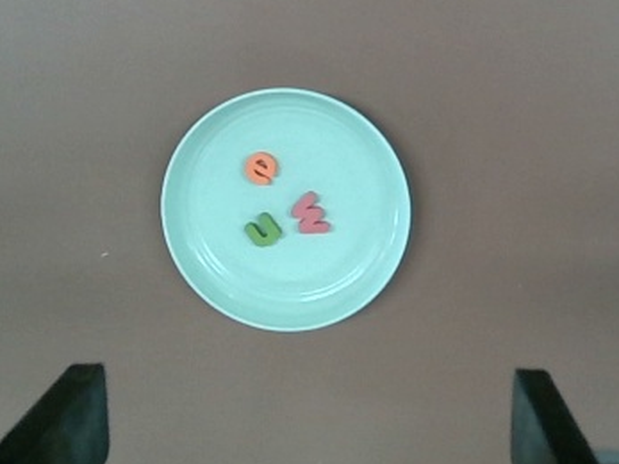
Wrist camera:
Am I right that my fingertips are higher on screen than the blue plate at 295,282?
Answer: No.
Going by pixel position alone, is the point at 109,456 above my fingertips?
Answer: No.
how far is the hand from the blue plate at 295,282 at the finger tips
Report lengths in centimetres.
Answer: The blue plate at 295,282 is 42.2 centimeters away.
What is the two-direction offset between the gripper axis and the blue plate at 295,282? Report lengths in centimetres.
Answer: The gripper should go 4.1 centimeters to the left and 11.3 centimeters down.
